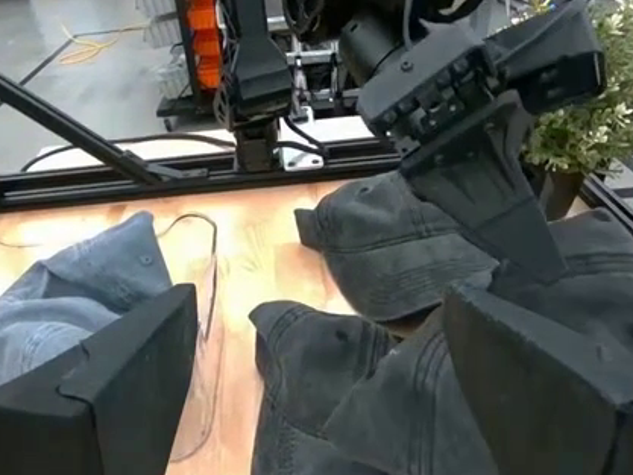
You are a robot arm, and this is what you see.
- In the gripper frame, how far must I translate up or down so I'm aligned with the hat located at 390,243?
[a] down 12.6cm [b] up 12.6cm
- [a]
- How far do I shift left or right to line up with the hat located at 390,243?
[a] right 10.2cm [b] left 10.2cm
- [a]
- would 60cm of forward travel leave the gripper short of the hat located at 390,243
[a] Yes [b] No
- [b]
